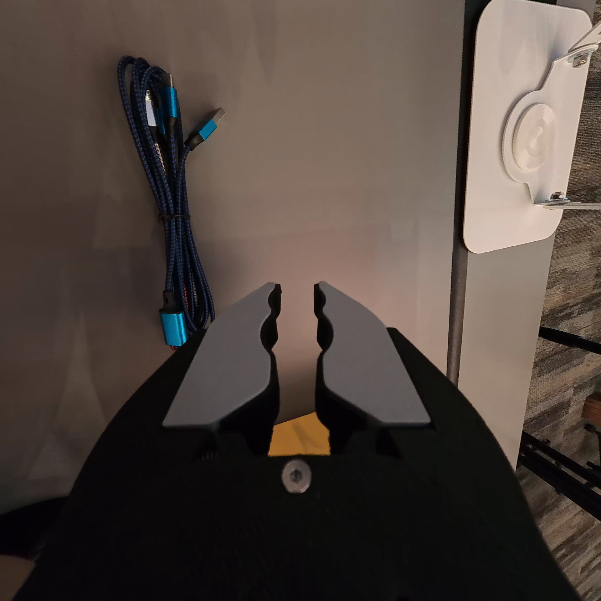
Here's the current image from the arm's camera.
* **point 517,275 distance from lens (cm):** 32.8
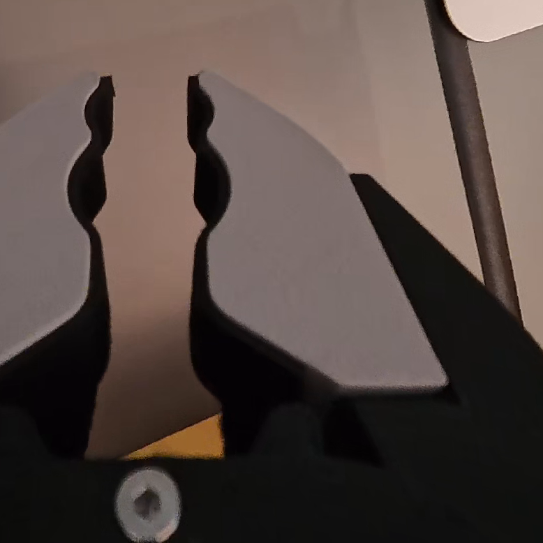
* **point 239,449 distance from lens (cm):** 29.6
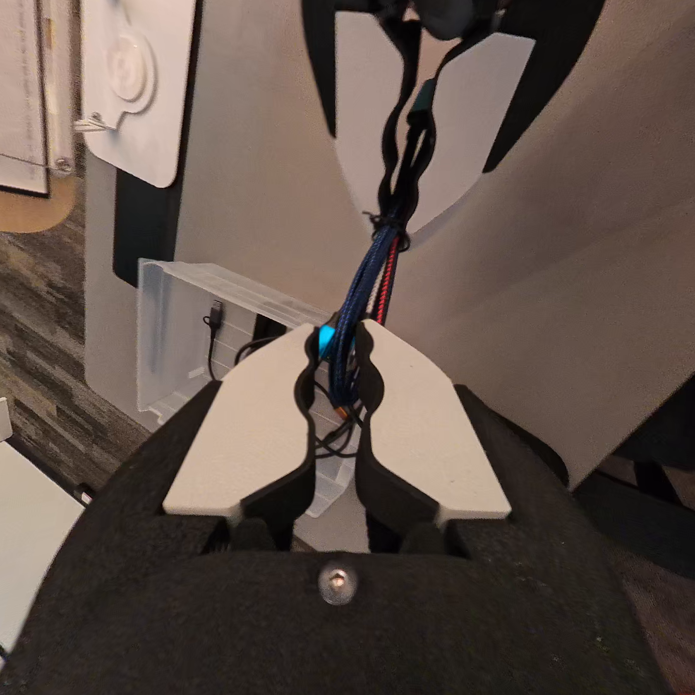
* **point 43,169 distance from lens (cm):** 30.4
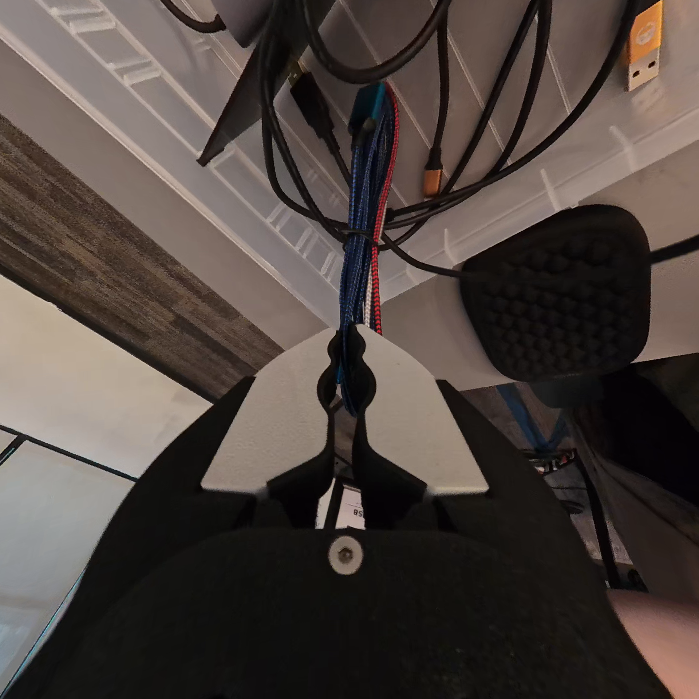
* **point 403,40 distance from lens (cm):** 16.2
